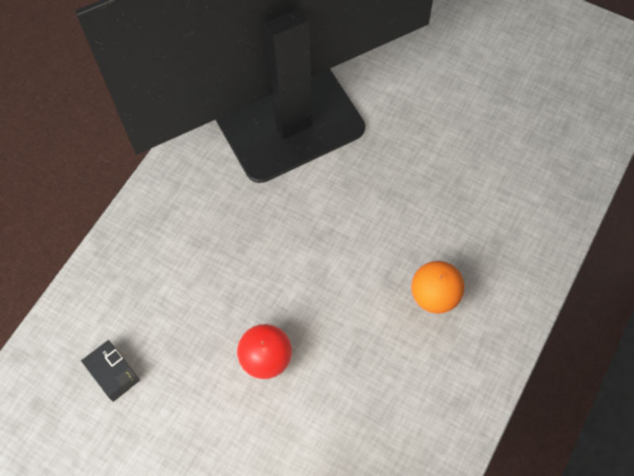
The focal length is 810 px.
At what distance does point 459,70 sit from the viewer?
1.420m

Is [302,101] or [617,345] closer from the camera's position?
[302,101]

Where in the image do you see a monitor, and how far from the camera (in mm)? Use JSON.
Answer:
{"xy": [238, 66], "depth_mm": 1172}

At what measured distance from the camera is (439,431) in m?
1.161

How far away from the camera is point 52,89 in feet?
7.874

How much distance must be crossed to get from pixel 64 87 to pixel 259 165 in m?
1.293

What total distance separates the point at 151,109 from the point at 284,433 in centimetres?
50.0

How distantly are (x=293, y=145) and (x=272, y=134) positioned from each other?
42 mm

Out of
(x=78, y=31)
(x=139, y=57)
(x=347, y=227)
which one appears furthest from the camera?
(x=78, y=31)

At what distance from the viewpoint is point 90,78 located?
241.4cm

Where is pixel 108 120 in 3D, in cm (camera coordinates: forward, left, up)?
(235.3, 60.3, 34.1)

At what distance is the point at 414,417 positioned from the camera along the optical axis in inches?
46.05

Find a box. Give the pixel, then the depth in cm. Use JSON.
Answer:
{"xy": [110, 370], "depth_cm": 117.1}

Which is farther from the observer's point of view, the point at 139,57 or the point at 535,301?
the point at 535,301

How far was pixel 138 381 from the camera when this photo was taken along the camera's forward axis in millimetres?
1190

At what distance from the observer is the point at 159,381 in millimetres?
1196

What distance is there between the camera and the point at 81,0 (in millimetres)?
2537

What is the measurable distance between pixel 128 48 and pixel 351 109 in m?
0.457

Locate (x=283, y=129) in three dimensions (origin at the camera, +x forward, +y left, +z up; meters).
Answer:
(1.327, 0.055, 0.177)
